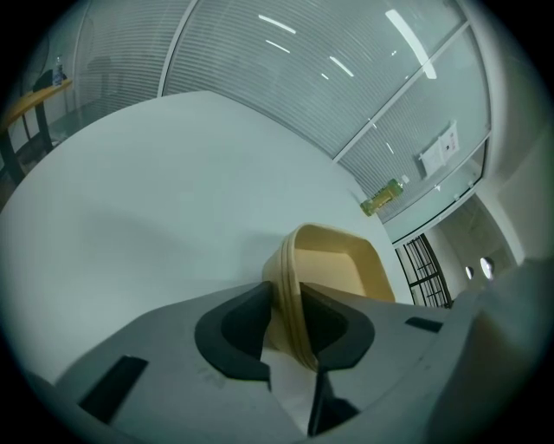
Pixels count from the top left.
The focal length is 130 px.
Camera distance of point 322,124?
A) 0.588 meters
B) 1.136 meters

A) 0.588 meters

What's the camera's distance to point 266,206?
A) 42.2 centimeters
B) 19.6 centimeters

B) 19.6 centimeters

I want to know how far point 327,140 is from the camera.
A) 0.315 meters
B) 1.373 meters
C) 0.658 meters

C) 0.658 meters

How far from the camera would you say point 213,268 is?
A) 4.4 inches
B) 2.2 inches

A) 4.4 inches

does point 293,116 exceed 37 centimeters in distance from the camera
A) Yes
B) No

A) Yes

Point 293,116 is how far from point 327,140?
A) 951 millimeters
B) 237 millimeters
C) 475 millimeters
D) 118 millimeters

B) 237 millimeters

